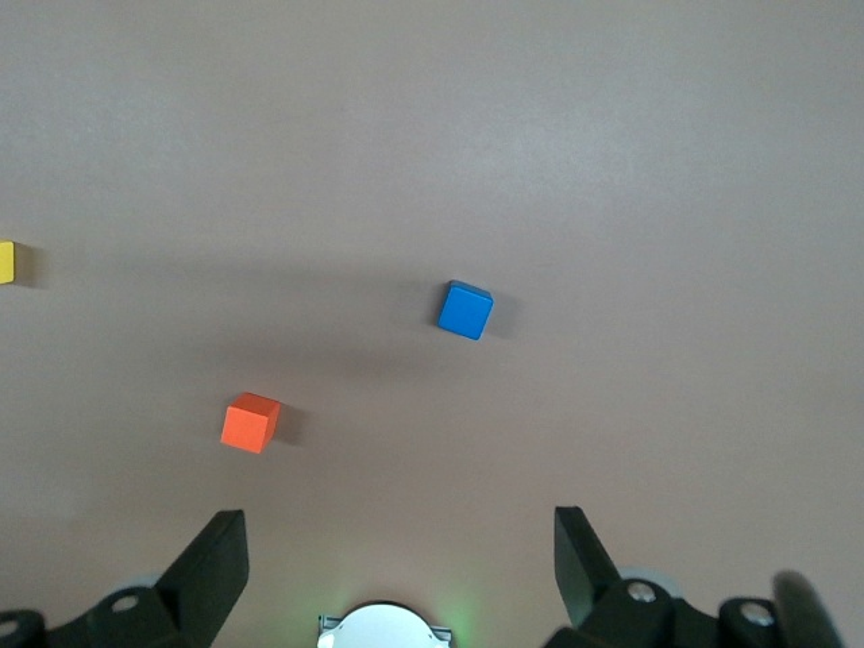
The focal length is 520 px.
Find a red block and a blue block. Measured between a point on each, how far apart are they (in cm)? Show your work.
Red block: pixel (253, 415), depth ≈ 61.5 cm
Blue block: pixel (466, 309), depth ≈ 57.6 cm
Gap in the image plane ≈ 27.8 cm
Depth gap = 61.5 − 57.6 = 3.9 cm
Total distance = √(gap in the image plane² + depth gap²) = √(27.8² + 3.9²) = 28.1 cm
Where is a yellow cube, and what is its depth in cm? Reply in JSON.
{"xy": [7, 249], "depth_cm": 61.5}
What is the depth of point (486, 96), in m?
0.570
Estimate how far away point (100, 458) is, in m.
0.689
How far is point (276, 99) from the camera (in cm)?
57.8
